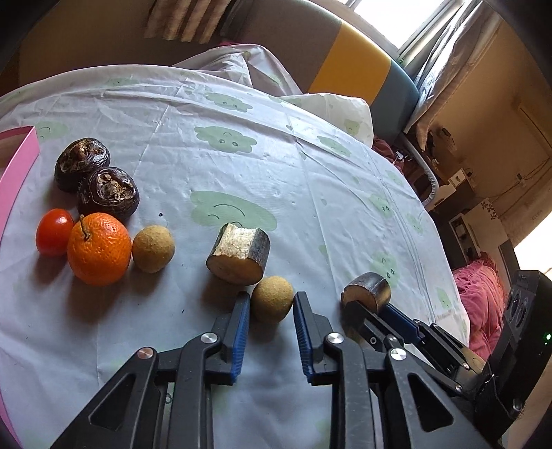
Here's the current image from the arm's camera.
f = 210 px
Give me the depth of the surface at (155, 92). [meters] -> about 0.187 metres
the surface at (149, 146) vs the small tan round fruit at (272, 299), which is further away -> the surface at (149, 146)
What's the distance to the tablecloth at (311, 173) from the camera position? [meters] -> about 0.237 metres
Depth reading at the surface at (406, 317)? [meters] -> about 0.138 metres
